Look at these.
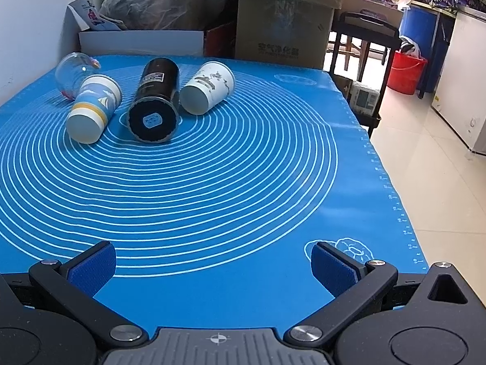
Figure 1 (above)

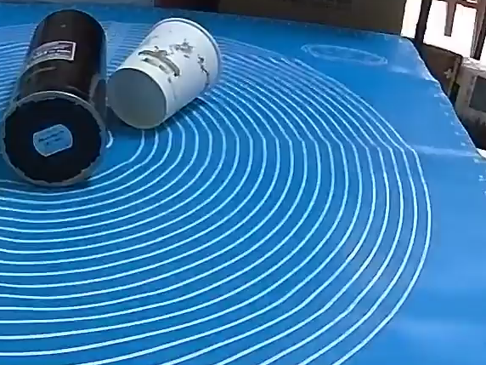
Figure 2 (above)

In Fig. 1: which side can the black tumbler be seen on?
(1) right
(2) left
2
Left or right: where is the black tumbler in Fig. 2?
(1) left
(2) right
1
